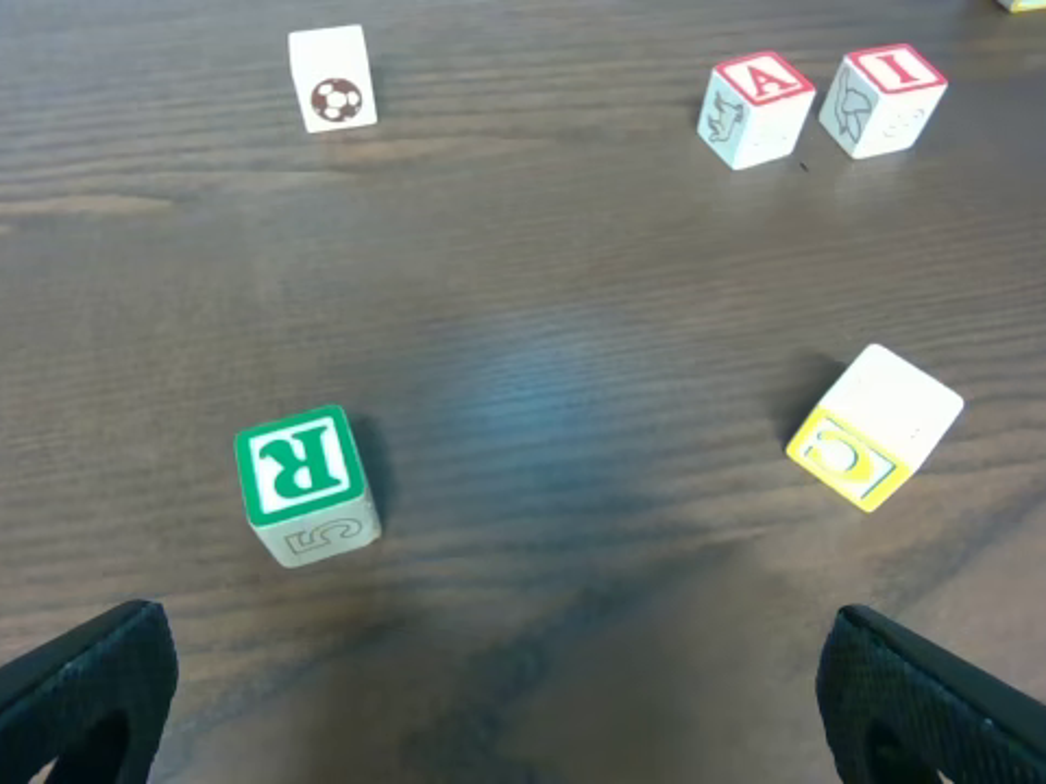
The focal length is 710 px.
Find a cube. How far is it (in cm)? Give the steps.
Location: (890, 86)
Endpoints: (834, 75), (924, 125)
Apparent size = sqrt((924 - 834)^2 + (125 - 75)^2) = 103 px
Actual size: about 4.1 cm
Distance = focal length * actual size / apparent size = 710 * 4.1 / 103 = 28.3 cm
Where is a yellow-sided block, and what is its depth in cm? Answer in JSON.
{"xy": [837, 454], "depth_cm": 20.1}
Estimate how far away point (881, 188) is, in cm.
28.3
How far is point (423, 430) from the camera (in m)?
0.224
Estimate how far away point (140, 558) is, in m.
0.202
